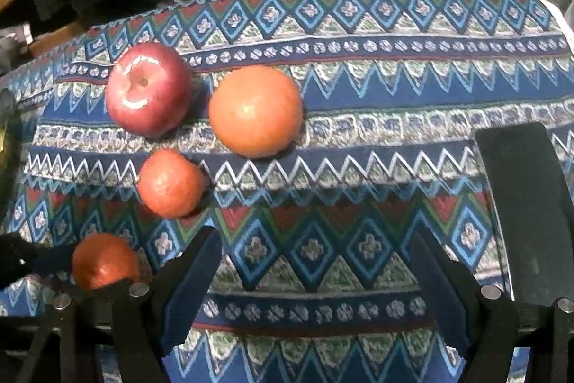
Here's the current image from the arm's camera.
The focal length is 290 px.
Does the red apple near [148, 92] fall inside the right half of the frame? No
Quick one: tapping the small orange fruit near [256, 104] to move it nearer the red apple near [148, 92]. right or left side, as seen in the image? Right
